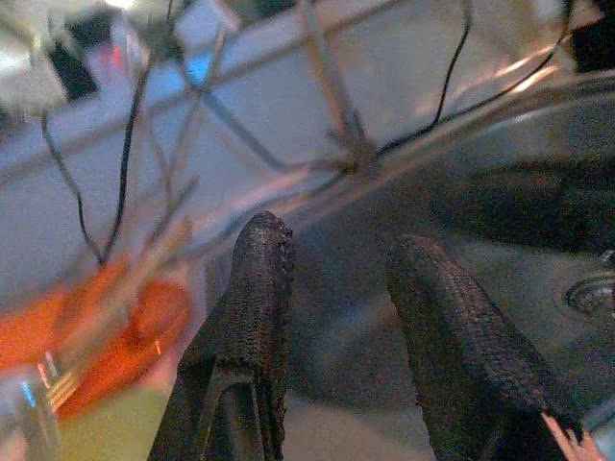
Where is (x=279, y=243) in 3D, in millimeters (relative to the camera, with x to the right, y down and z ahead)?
(-7, 3, 90)

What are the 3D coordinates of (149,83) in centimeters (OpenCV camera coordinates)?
(-18.8, -17.4, 44.9)

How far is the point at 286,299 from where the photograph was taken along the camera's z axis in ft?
0.265

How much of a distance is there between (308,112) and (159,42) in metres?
0.200

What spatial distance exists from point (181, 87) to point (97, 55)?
0.129 m

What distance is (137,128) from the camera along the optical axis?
0.454m

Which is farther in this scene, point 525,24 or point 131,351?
point 525,24

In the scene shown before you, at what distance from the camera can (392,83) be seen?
55.4 centimetres

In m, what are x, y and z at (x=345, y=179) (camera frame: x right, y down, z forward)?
(0.049, -0.073, 0.540)

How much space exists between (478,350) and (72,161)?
500 mm

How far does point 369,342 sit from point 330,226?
15.0 cm

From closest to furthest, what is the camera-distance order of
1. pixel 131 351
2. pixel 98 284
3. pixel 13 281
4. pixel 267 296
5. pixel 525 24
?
pixel 267 296, pixel 131 351, pixel 98 284, pixel 13 281, pixel 525 24

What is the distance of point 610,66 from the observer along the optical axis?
0.471 m

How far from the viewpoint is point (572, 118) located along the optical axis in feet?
1.498

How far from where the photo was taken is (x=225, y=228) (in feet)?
1.714

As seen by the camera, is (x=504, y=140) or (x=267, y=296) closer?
(x=267, y=296)

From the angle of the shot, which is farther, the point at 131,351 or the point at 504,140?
the point at 504,140

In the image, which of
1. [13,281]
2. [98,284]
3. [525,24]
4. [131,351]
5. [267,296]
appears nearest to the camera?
[267,296]

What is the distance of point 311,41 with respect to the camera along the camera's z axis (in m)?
0.496

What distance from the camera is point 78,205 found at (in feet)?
1.499

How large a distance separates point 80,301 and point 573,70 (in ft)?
2.209

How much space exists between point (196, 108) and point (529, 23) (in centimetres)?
49.9

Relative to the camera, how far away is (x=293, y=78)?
503mm
